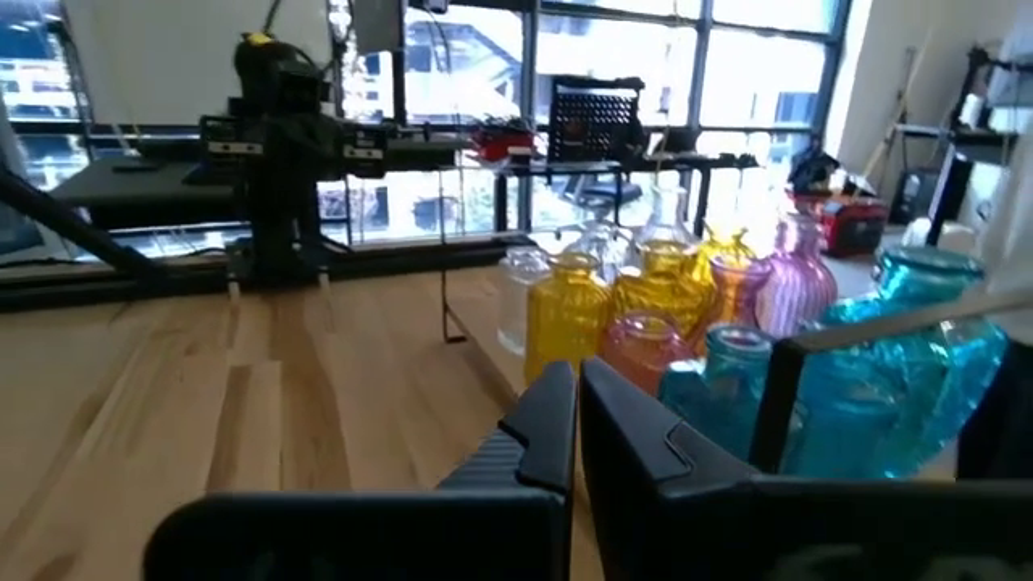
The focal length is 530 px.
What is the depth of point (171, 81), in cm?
257.3
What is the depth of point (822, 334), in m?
0.161
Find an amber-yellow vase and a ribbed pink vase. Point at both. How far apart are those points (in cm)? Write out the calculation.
Amber-yellow vase: pixel (568, 297), depth ~ 34.9 cm
Ribbed pink vase: pixel (798, 292), depth ~ 32.4 cm
Difference across the image ~ 14.0 cm
Depth difference = 34.9 - 32.4 = 2.5 cm
Total distance = sqrt(difference across the image**2 + depth difference**2) = sqrt(14.0**2 + 2.5**2) = 14.2 cm
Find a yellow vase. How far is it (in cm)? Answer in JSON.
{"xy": [654, 289], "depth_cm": 37.9}
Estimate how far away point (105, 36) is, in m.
2.444
